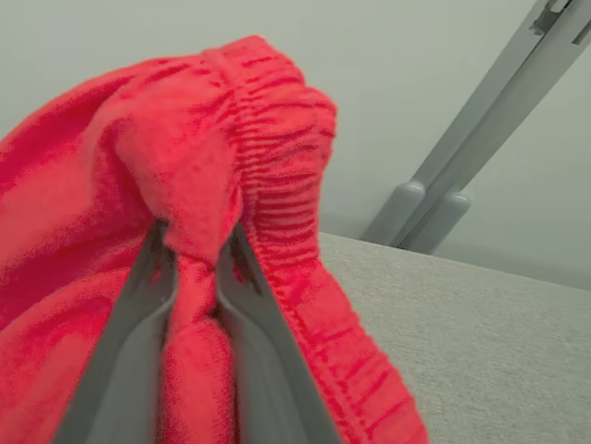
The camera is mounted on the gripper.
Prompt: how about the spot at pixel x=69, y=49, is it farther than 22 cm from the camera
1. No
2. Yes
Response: 2. Yes

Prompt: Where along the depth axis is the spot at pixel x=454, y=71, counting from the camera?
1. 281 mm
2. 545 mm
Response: 2. 545 mm

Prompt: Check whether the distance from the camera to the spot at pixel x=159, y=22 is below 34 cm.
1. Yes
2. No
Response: 2. No

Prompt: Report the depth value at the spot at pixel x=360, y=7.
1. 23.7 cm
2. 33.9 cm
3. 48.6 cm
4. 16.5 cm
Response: 3. 48.6 cm

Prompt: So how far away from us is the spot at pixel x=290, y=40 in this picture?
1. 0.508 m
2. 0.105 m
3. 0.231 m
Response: 1. 0.508 m

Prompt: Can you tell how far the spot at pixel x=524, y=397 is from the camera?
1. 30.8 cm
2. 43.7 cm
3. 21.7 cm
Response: 1. 30.8 cm

